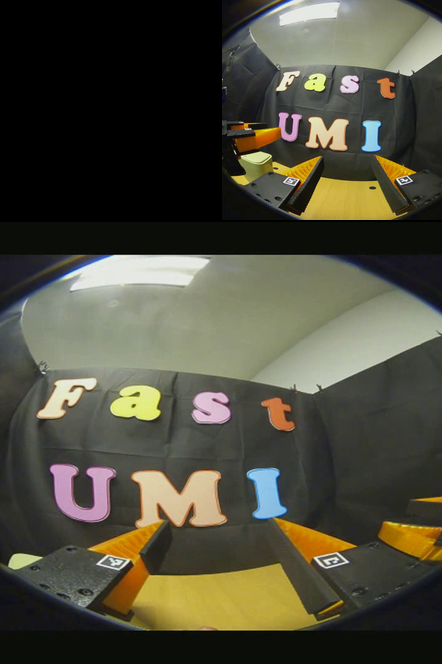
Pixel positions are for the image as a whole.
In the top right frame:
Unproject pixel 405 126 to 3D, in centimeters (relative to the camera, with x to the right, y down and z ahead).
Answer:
(61.9, 14.3, 67.4)

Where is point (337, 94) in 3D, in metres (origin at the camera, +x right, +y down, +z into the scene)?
(0.049, -0.171, 0.940)

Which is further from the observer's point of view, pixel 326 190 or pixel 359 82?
pixel 359 82

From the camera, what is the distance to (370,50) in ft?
5.69

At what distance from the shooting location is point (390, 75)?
3.141ft

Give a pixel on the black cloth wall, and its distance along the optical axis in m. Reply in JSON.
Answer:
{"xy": [348, 104], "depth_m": 0.866}

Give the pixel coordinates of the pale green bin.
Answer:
(255, 166)

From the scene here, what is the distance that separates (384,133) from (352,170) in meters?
0.43

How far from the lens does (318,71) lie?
1.13m

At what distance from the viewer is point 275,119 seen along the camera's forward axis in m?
0.94

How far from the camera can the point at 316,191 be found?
45.5cm

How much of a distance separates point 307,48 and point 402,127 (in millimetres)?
2529

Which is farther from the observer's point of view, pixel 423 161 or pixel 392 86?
pixel 392 86

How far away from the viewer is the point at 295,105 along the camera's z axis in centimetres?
96.3

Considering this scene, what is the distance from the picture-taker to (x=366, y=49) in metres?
1.75

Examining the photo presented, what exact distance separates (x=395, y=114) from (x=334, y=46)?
208.8cm

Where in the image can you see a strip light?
(308, 13)

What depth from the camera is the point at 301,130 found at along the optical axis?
846 mm

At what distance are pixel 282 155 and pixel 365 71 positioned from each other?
132.6 cm

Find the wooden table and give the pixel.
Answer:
[342, 198]

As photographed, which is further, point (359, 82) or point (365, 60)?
point (365, 60)
